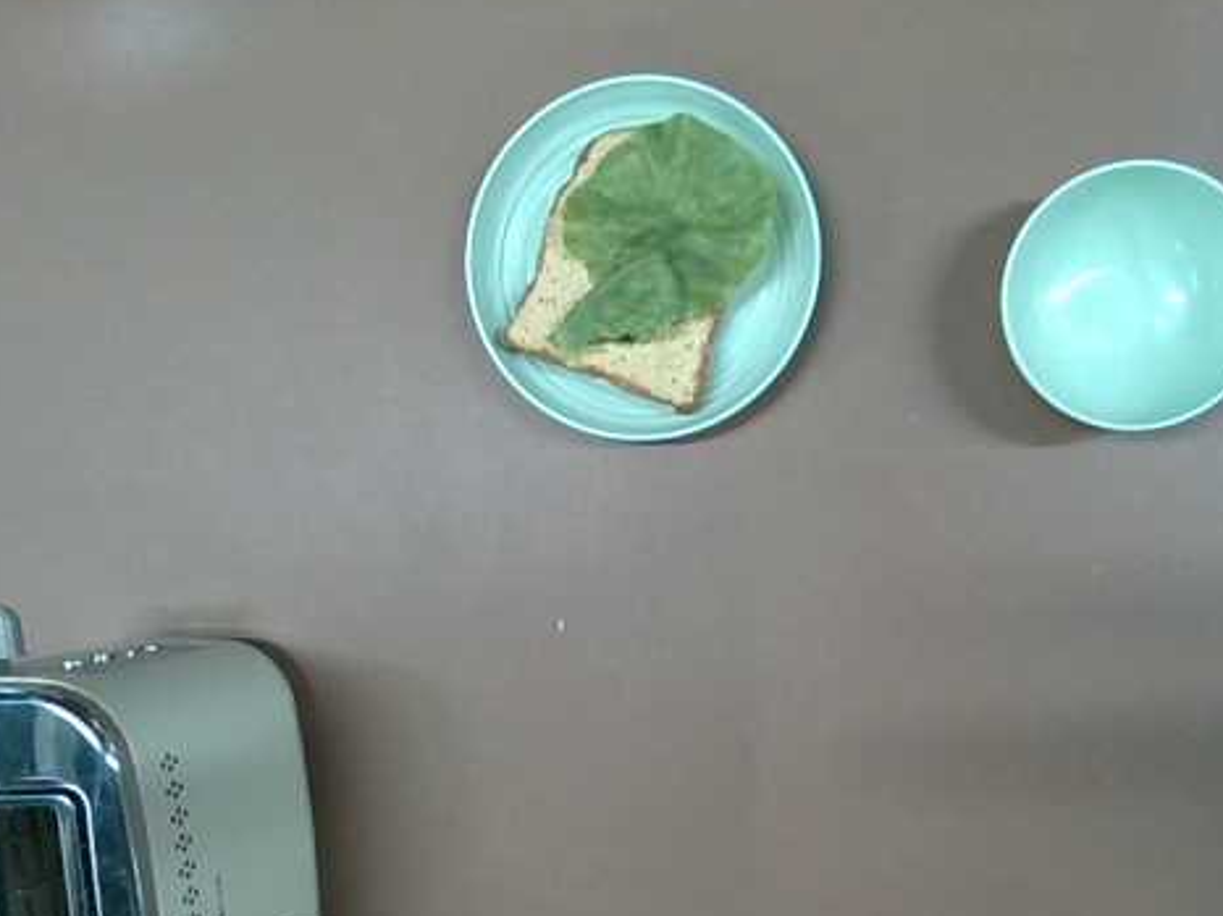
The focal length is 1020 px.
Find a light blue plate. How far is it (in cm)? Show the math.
Location: (765, 326)
Opposite edges: (642, 74), (642, 439)
Apparent size = 439 - 74 = 365 px
Physical size ≈ 20.1 cm
Distance = focal length * physical size / apparent size = 1020 * 20.1 / 365 = 56.2 cm
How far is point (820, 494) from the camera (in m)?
0.588
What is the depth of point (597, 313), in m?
0.560
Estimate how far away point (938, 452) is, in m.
0.580
